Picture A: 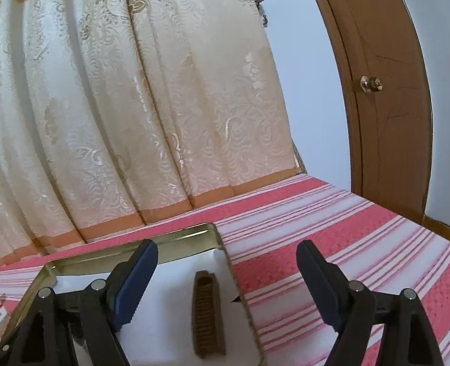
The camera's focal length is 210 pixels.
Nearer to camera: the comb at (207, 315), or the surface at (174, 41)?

the comb at (207, 315)

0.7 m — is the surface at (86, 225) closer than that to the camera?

yes

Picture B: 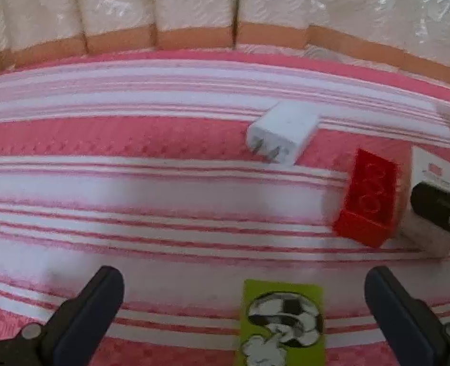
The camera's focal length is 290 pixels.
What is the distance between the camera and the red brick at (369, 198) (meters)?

0.151 m

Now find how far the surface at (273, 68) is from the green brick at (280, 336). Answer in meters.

0.286 m

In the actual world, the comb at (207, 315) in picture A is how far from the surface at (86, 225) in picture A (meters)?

0.352 m

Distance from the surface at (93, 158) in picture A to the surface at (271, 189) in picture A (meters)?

0.359 m

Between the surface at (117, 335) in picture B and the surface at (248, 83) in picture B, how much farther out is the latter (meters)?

0.164 m

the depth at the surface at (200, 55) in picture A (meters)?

0.319 m

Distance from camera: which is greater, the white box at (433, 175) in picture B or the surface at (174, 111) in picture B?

the surface at (174, 111) in picture B

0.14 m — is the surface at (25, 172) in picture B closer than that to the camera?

no

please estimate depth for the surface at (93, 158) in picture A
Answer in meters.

0.330 m

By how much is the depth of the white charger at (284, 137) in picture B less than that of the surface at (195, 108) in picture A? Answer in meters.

0.167 m

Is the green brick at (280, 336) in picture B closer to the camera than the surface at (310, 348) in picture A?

yes

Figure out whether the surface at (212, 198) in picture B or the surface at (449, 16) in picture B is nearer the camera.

the surface at (212, 198) in picture B

